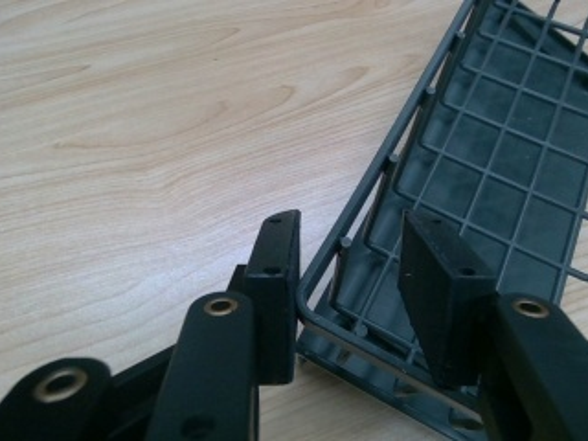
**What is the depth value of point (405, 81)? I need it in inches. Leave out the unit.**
9.8

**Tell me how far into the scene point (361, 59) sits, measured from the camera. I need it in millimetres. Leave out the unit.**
257

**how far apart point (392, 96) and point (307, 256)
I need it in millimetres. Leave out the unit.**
117

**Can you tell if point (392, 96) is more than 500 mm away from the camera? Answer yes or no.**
No.

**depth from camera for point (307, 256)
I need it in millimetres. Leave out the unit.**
199

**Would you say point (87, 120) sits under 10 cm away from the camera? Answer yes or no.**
No.

